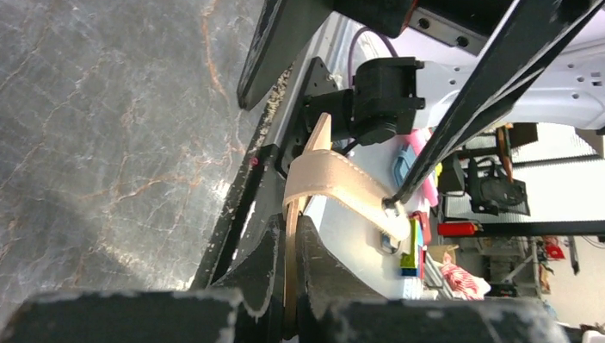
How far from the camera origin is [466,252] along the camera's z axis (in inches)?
176.12

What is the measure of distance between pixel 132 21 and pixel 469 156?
394.4 cm

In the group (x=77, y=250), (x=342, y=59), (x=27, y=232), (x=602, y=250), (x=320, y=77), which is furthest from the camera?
(x=602, y=250)

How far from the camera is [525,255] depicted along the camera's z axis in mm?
4691

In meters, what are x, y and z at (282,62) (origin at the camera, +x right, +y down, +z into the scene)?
(-0.009, -0.048, 0.165)

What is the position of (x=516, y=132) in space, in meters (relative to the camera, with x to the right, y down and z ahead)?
(1.999, -0.366, 3.491)

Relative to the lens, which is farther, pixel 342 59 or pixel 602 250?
pixel 602 250

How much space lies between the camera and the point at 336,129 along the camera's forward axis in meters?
0.457

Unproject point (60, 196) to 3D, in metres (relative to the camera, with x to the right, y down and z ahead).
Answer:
(-0.157, 0.016, 0.238)

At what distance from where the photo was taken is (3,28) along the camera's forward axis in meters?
0.221

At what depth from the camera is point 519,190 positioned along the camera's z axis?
3789 mm

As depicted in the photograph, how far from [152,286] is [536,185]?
4548 millimetres

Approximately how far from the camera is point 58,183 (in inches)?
9.38

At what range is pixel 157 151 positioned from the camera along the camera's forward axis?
0.304m

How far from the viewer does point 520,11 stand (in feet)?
0.387

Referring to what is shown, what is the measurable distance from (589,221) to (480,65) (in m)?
4.532

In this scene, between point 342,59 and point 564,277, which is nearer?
point 342,59

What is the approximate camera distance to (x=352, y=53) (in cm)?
59.7

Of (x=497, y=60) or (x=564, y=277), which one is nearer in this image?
(x=497, y=60)

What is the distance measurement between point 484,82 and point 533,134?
13.049ft

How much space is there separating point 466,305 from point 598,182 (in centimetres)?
482.1

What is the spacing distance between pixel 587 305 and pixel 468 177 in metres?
1.846

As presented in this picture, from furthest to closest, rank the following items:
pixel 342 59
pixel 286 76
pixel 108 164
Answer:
pixel 342 59 > pixel 286 76 > pixel 108 164
